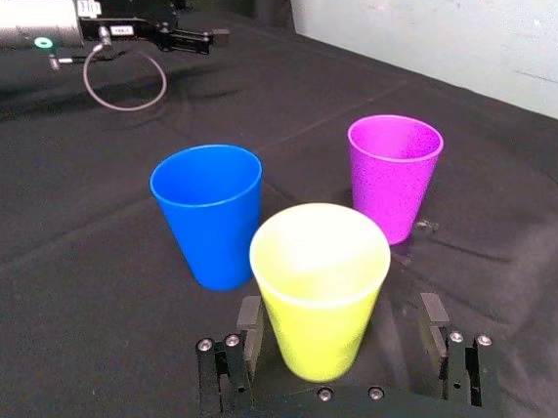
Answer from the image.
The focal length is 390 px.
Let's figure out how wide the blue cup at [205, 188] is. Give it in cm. 5.4 cm
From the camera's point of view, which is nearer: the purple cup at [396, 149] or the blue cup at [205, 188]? The blue cup
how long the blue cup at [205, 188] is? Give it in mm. 92 mm
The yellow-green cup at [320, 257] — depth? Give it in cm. 20.2 cm
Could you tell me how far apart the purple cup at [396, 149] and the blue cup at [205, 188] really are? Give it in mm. 147 mm
